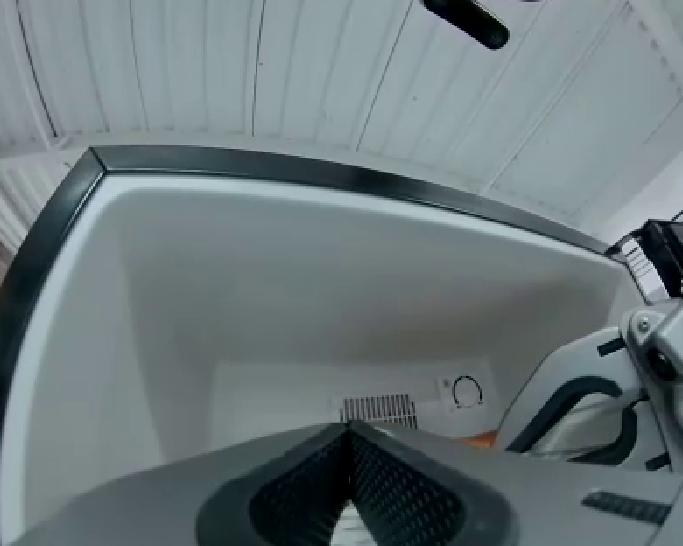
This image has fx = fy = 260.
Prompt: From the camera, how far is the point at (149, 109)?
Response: 135 cm

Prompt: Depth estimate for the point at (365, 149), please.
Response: 185 cm

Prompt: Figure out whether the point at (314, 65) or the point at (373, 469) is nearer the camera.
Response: The point at (373, 469)

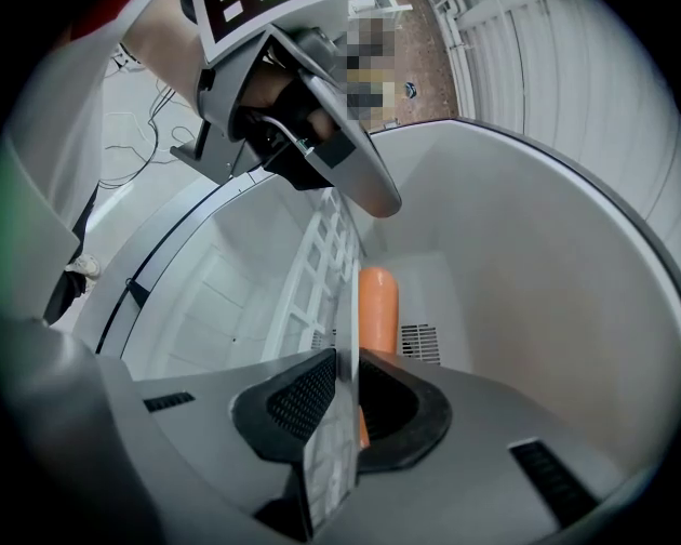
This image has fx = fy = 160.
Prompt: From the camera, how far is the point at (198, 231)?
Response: 24 cm

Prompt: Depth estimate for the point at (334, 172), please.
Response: 9 cm

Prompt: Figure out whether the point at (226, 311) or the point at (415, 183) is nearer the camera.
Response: The point at (415, 183)

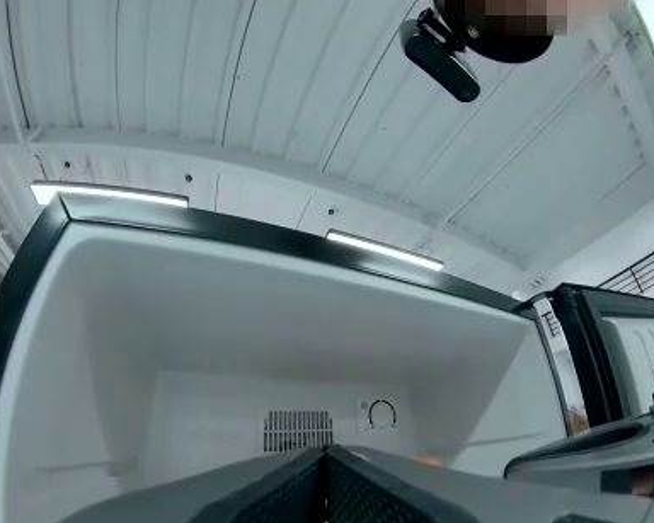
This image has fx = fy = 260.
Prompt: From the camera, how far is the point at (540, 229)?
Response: 246 cm

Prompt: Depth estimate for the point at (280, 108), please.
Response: 156 cm

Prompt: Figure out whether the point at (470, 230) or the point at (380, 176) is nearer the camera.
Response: The point at (380, 176)

